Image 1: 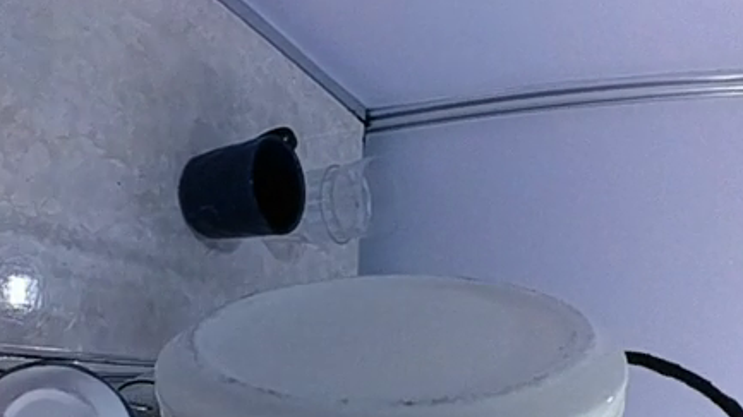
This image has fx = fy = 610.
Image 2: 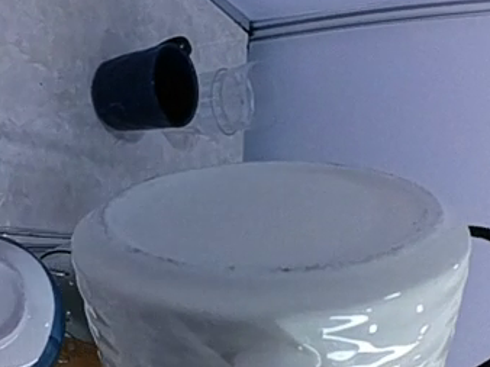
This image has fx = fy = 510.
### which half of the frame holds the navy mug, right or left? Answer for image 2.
Left

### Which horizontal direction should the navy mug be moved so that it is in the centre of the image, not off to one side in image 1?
Right

